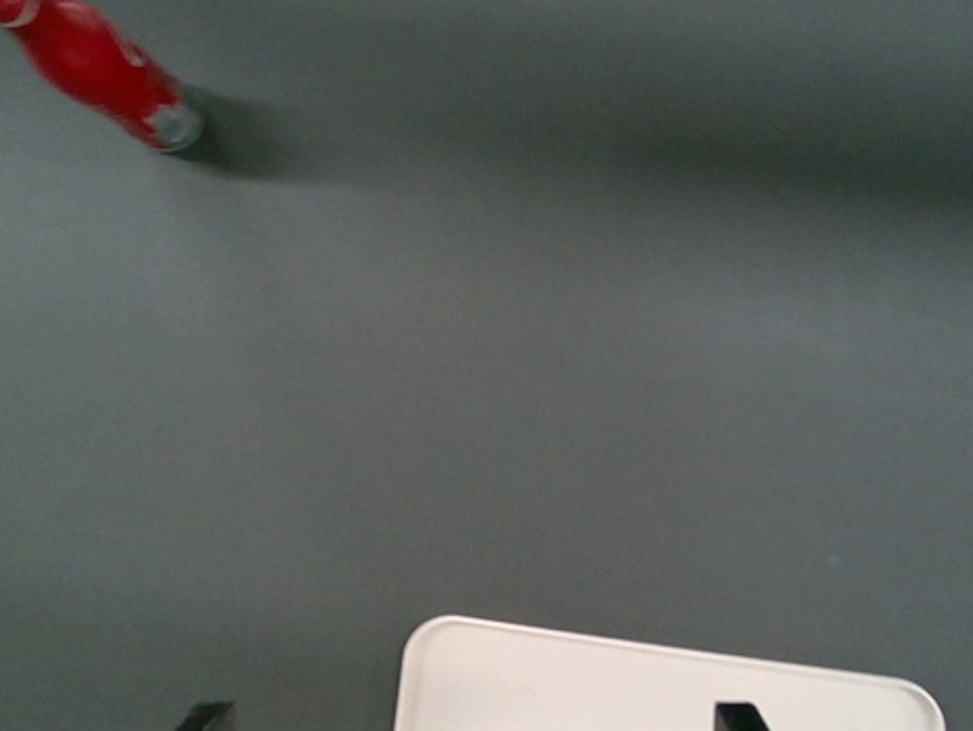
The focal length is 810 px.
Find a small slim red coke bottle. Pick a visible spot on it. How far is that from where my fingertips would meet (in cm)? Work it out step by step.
Where the fingertips would meet: pixel (467, 716), depth: about 15.5 cm
Small slim red coke bottle: pixel (74, 45), depth: about 45.7 cm
Ahead = object depth - fingertip depth = 45.7 - 15.5 = 30.2 cm
Right of the fingertips: about -24.4 cm
Down from the fingertips: about -27.9 cm
Straight-line distance = sqrt(ahead^2 + right^2 + down^2) = sqrt(30.2^2 + (-24.4)^2 + (-27.9)^2) = 47.8 cm
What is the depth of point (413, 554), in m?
0.578
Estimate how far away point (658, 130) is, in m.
0.564
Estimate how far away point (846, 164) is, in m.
0.558
